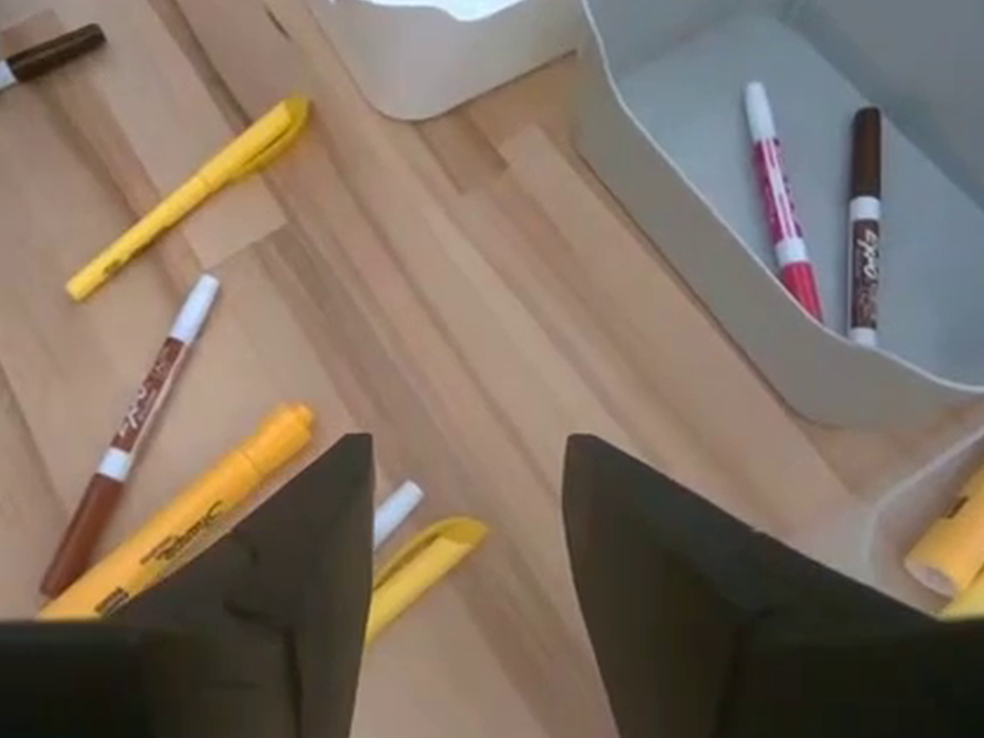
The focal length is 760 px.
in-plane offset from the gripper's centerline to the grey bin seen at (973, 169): 0.225 m right, 0.011 m up
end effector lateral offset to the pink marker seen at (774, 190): 0.144 m right
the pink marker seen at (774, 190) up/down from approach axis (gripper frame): 0.002 m up
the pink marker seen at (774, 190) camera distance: 0.316 m
